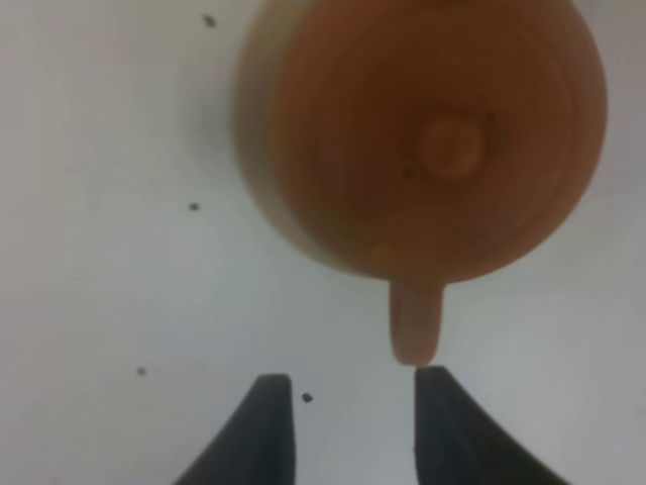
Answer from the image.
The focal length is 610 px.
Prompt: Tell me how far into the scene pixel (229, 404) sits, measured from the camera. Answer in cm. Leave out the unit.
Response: 22.7

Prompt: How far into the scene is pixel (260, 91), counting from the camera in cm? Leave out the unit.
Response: 19.8

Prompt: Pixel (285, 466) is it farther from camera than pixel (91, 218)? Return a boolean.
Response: False

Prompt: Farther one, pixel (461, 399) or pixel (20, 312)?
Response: pixel (20, 312)

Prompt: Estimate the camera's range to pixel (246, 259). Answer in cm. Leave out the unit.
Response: 21.3

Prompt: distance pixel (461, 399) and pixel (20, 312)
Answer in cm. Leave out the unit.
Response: 17.5

